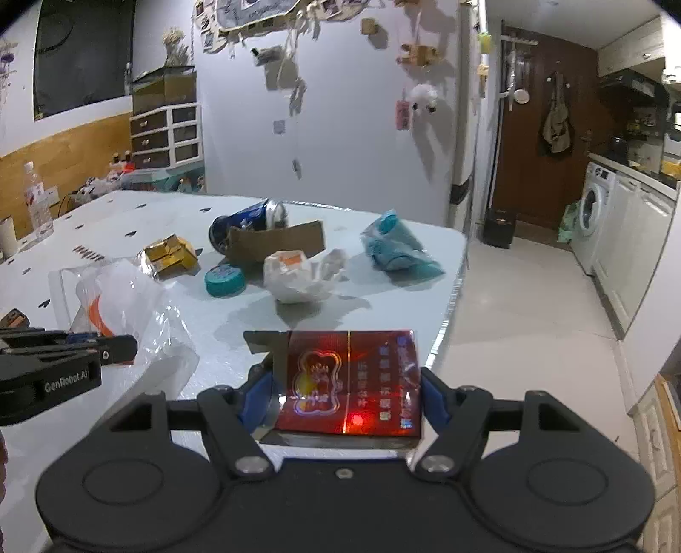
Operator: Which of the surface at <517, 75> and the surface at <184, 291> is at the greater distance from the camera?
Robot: the surface at <517, 75>
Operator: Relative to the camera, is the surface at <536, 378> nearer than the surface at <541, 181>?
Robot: yes
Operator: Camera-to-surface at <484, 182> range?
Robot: 245 centimeters
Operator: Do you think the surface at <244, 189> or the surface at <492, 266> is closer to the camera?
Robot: the surface at <244, 189>
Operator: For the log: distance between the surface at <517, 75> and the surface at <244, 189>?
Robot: 259 centimeters
